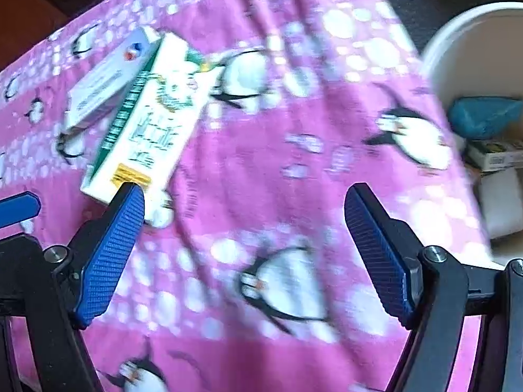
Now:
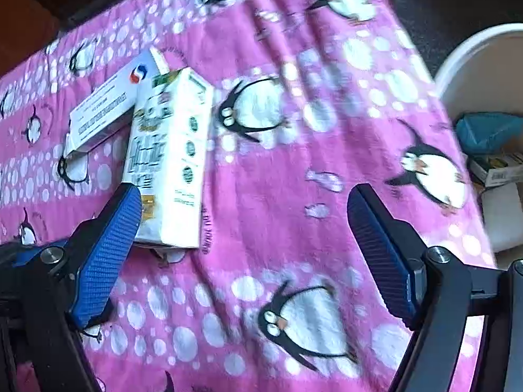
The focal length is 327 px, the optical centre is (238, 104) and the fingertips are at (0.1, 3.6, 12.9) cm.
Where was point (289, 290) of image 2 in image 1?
[268, 252]
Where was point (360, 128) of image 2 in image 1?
[338, 92]
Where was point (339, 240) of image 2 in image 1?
[316, 198]
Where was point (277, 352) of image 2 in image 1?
[254, 315]
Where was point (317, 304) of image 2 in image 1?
[295, 265]
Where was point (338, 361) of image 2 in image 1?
[315, 324]
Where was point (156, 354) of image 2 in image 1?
[138, 319]
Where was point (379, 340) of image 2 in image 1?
[354, 302]
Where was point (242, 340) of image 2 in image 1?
[221, 303]
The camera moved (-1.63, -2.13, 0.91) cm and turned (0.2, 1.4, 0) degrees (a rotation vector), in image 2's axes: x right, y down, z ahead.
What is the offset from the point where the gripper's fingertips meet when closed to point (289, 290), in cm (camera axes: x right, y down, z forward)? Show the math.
In image 1: (268, 252)
Lens distortion: too large to triangulate
Depth ≈ 16.2 cm
Right of the camera ≈ 2.9 cm
Down from the camera ≈ 10.6 cm
From the fingertips = (right, down, depth) − fingertips = (2.9, 10.6, 16.2) − (0.1, 3.6, 12.9) = (2.8, 7.0, 3.3) cm
Between the fingers? no
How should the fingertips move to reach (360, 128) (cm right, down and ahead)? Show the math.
In image 1: (338, 92)
Lens distortion: small
With the camera's turn undone = (338, 92) rotated by (-0.2, -1.4, 0) degrees = (329, 93)
Shift in y = 93 − 128 = -35 px
Pixels from centre = 93 − 104 = -11 px
Depth = (focal length × move down − pixels from centre × move ahead) ÷ shift = (327 × (-2.13) − (-11) × 0.91) ÷ (-35) = (-696.51 − (-10.01)) ÷ (-35) = -686.5 ÷ (-35) = 19.6 cm
Right of the camera ≈ 7.7 cm
Down from the camera ≈ 1.6 cm
From the fingertips = (right, down, depth) − fingertips = (7.7, 1.6, 19.6) − (0.1, 3.6, 12.9) = (7.6, -2.0, 6.7) cm
Between the fingers? no
